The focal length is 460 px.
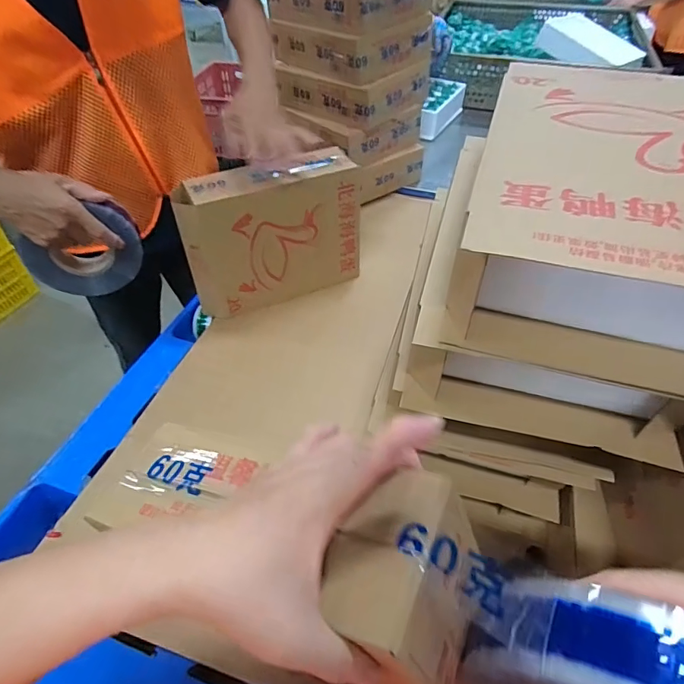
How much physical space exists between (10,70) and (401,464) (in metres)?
0.816

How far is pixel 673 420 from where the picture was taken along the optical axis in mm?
400

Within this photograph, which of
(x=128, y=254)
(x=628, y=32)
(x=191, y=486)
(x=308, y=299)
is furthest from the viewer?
(x=628, y=32)

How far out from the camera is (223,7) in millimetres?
846

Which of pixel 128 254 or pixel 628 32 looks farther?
pixel 628 32

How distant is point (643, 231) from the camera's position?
0.294m

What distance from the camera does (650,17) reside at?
6.631ft

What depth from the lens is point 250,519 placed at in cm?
21.9

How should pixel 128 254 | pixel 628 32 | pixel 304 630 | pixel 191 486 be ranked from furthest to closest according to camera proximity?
1. pixel 628 32
2. pixel 128 254
3. pixel 191 486
4. pixel 304 630

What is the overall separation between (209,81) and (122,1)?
150.6 cm

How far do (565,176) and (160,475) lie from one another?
0.371 meters

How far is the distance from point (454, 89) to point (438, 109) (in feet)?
0.570

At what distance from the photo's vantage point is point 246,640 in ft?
0.630

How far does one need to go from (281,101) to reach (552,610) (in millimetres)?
1148

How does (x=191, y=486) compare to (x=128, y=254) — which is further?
(x=128, y=254)

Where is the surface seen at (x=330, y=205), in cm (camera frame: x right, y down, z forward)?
(-2.0, -25.1, 84.2)

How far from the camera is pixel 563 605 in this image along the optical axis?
212 mm

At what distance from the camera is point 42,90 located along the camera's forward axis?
0.723m

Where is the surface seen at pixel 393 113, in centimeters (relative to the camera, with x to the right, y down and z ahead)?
(12.1, -53.8, 107.7)

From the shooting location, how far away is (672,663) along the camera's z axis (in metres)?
0.181

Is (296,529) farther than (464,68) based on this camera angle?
No

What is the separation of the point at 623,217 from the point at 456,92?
53.56 inches

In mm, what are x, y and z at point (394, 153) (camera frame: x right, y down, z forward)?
(132, -470, 1143)
